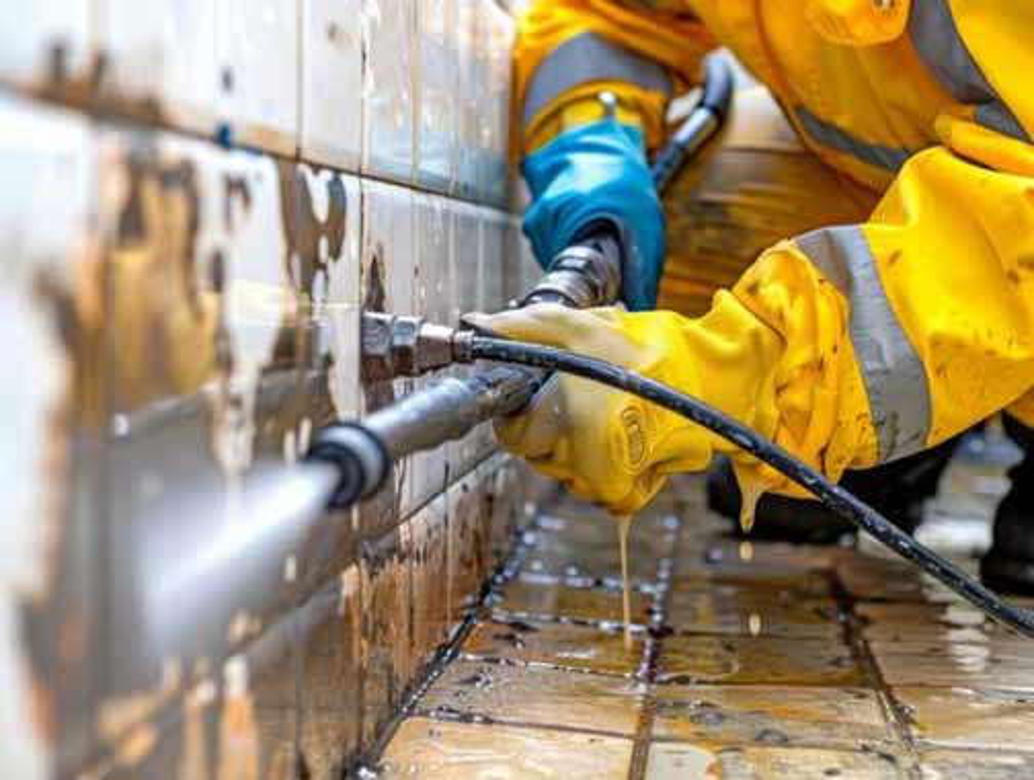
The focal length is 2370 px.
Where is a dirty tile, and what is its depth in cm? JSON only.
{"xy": [770, 717], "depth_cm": 153.9}
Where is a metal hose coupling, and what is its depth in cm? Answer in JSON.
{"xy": [409, 345], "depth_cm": 140.9}
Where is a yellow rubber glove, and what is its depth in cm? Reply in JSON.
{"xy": [626, 423], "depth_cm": 149.5}
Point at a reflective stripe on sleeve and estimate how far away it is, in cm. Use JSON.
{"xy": [877, 341], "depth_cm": 153.6}
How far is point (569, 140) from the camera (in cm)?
192.6
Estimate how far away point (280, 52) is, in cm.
122.2
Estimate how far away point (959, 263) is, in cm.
154.8
